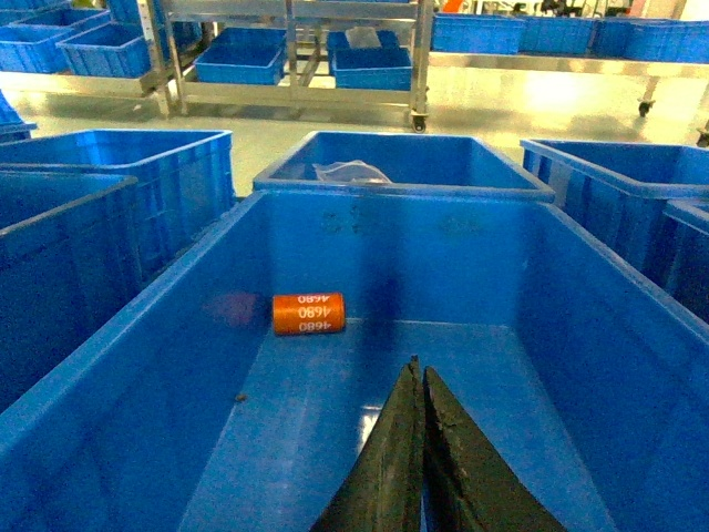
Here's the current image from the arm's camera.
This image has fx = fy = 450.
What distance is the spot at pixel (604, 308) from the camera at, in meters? 0.331
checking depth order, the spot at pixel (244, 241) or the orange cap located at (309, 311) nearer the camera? spot at pixel (244, 241)
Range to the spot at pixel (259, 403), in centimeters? 40.7
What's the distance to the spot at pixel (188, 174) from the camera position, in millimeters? 745
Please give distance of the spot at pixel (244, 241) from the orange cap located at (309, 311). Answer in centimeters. 12.0
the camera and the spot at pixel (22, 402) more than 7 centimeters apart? yes
